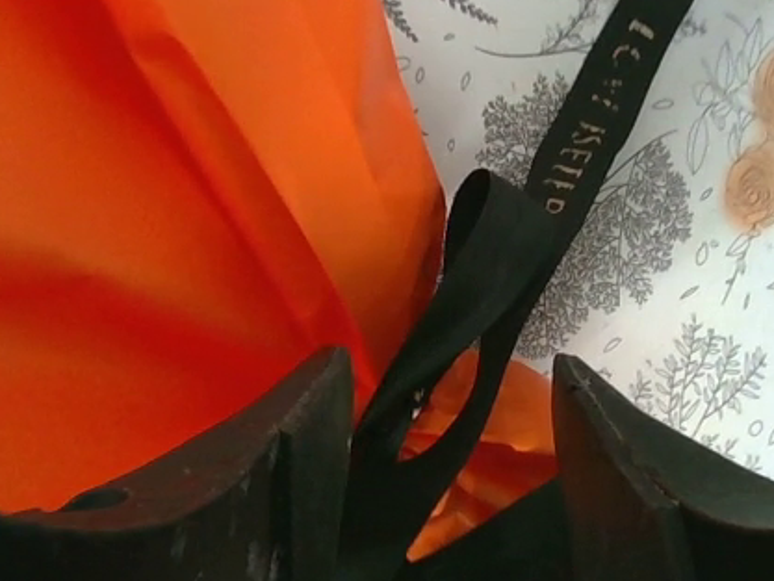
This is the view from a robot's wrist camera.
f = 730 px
1. Hit the paper located at (99, 162) sideways toward the nearest side edge of the frame. Which way is that, right or left?
(A) right
(B) left
(B)
2. Would cropping away the left half of the photo leave the ribbon located at (602, 145) in it?
(A) yes
(B) no
(A)
